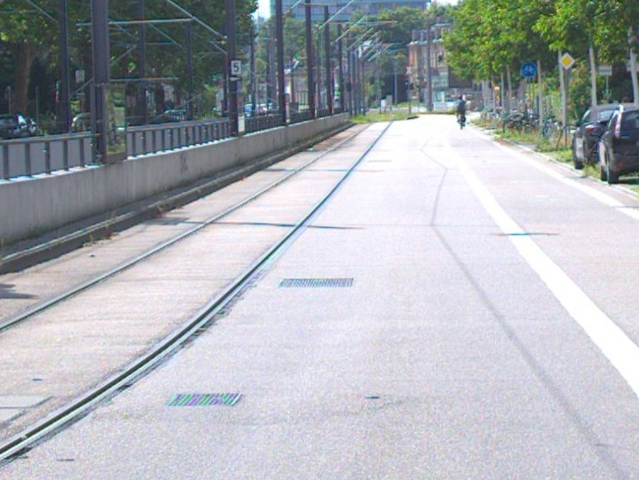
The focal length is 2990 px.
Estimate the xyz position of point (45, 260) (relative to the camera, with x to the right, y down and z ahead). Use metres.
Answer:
(-2.79, 0.21, 30.56)

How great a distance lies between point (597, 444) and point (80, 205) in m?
25.3

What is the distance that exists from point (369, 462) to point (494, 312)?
10004mm

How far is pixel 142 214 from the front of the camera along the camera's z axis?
41.2 m

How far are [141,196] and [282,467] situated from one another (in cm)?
3321

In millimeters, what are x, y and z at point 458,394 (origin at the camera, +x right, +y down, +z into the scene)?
(732, 811, 15770)

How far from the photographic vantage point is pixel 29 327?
21.5 metres

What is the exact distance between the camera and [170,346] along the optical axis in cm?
1928

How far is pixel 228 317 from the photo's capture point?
22.2 m

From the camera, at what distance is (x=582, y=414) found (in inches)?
583

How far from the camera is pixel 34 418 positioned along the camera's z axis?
14757 millimetres

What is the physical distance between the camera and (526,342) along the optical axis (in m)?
19.4

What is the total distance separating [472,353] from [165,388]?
2.85m

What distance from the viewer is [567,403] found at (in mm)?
15411

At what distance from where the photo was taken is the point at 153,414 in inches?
583

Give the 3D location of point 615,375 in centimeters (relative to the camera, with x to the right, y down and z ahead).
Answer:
(168, 76, 1694)
